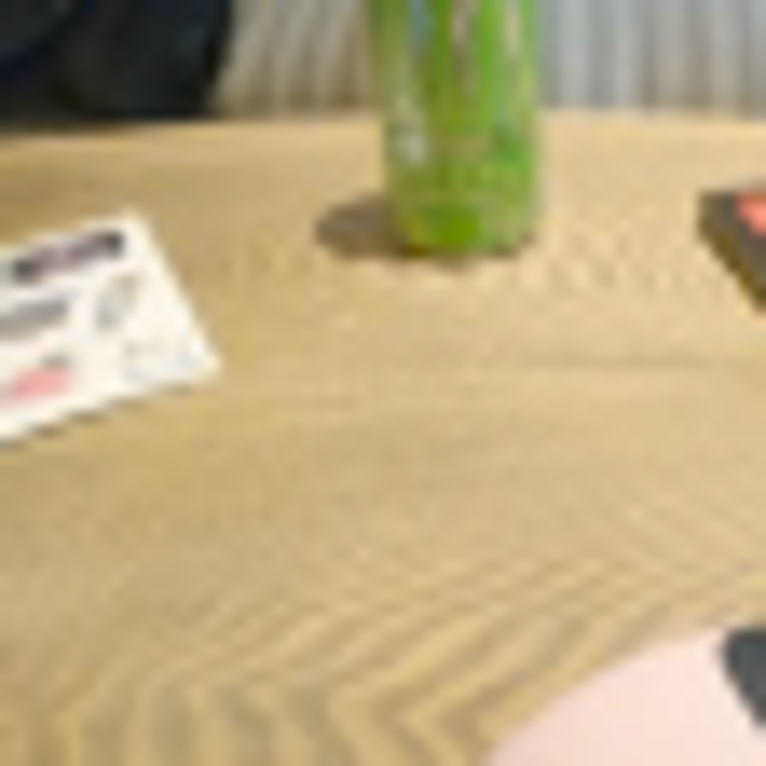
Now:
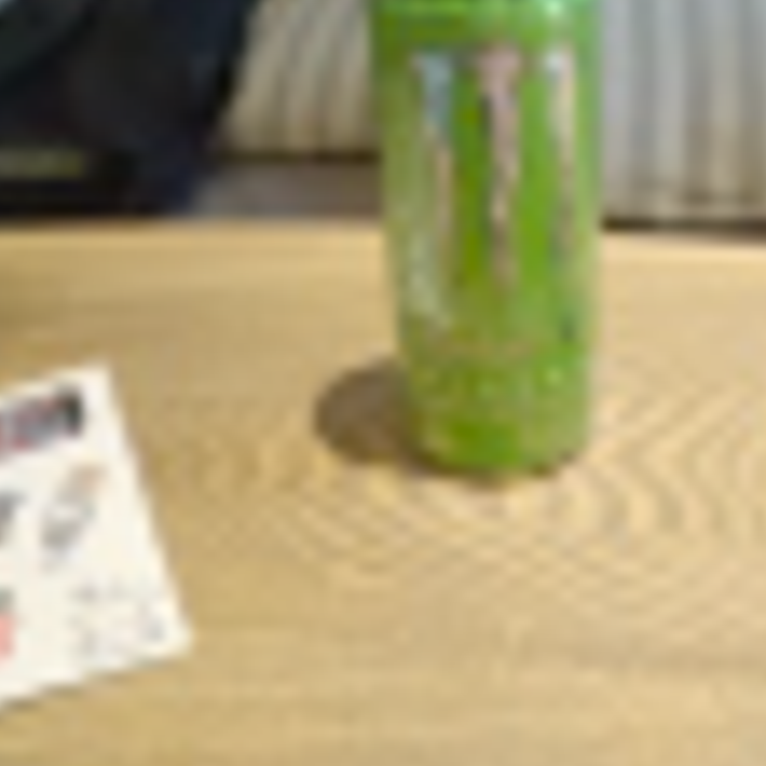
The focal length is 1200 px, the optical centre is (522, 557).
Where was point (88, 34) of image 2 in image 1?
[85, 18]
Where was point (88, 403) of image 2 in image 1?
[127, 236]
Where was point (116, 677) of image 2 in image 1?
[159, 393]
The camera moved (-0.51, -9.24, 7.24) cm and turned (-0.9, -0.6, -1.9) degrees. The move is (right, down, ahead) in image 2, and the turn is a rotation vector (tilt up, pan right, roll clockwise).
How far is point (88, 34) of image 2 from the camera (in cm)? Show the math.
Same point in image 1: (85, 18)
Lens distortion: too large to triangulate
Depth by eye ≈ 107.2 cm
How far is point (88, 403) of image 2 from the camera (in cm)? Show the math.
Same point in image 1: (127, 236)
Lens distortion: too large to triangulate
Depth by eye ≈ 39.0 cm
